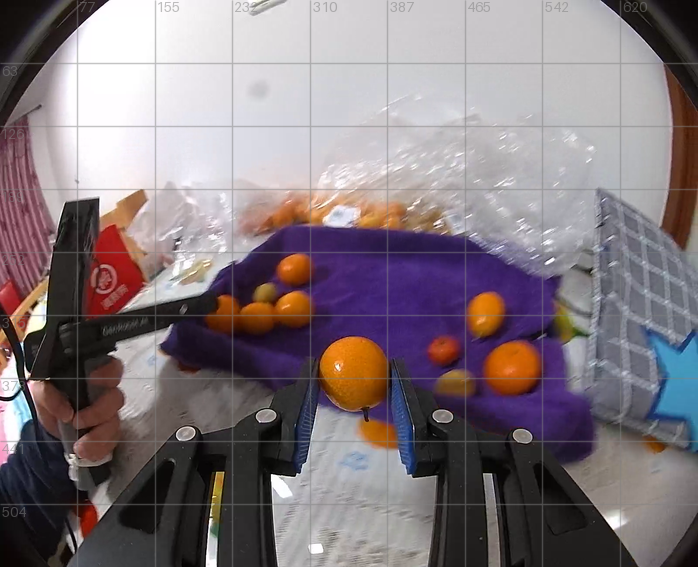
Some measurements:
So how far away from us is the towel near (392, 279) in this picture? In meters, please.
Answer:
Depth: 0.292 meters.
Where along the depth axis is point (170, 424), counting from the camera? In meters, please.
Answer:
The depth is 0.175 meters.
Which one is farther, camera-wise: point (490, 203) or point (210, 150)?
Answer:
Point (210, 150) is further.
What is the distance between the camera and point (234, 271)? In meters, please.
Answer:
Depth: 0.282 meters.
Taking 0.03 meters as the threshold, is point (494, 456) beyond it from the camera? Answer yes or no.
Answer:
Yes.
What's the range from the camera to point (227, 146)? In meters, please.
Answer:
Roughly 0.517 meters from the viewpoint.
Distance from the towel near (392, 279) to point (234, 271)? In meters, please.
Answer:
Looks like 0.178 meters.
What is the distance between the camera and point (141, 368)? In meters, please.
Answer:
Point (141, 368) sits about 0.229 meters away.
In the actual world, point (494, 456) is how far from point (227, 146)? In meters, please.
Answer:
0.701 meters
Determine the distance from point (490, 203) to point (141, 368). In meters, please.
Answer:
Close to 0.458 meters.
